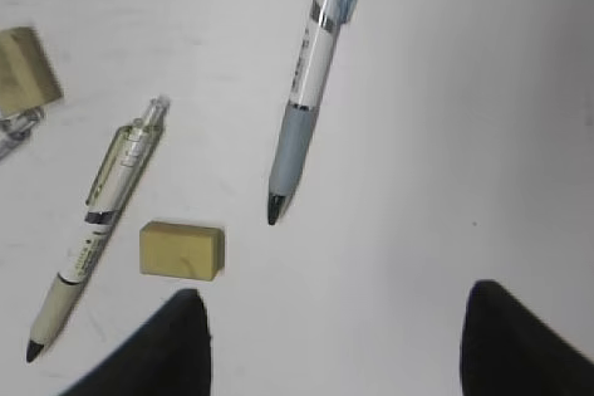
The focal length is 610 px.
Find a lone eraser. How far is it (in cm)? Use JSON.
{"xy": [182, 248], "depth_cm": 26.5}
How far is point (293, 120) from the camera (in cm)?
24.5
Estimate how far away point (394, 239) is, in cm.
26.8
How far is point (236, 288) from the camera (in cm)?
28.3
